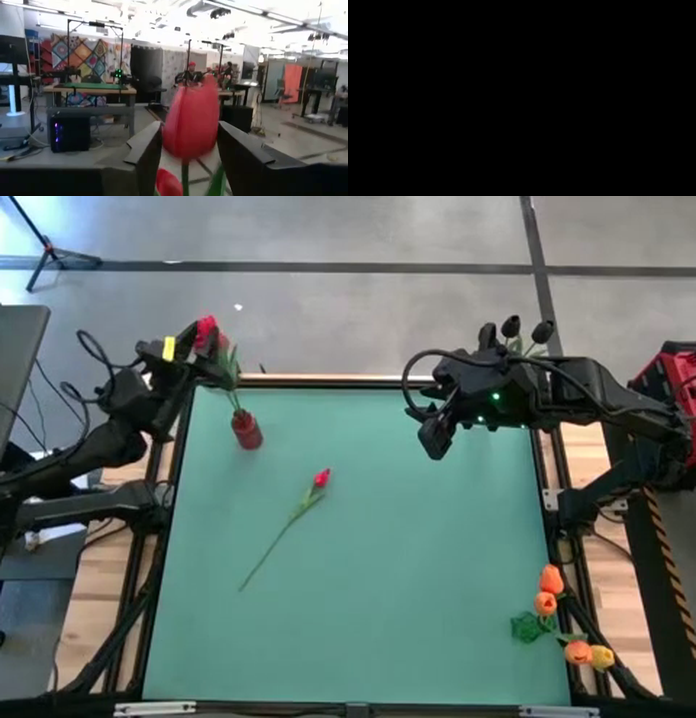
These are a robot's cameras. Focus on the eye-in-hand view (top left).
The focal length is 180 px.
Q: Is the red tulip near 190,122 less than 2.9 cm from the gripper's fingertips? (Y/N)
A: Y
